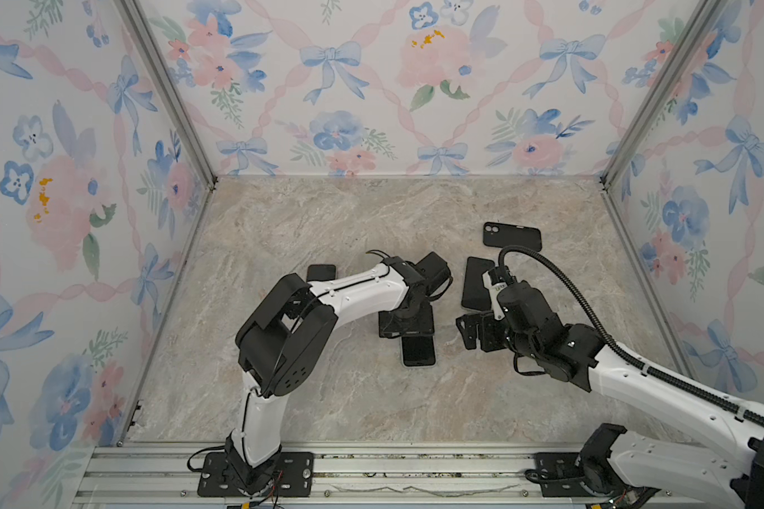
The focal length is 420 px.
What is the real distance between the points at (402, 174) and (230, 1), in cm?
63.3
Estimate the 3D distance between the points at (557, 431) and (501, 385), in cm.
12.8
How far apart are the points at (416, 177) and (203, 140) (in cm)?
61.3
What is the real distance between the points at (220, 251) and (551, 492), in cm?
88.8
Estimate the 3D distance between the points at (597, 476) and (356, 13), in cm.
97.3
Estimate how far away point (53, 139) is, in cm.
66.8
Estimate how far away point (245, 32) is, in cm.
93.1
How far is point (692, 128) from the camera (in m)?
0.948
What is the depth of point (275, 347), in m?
0.519
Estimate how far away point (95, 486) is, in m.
0.745
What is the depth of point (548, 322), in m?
0.633
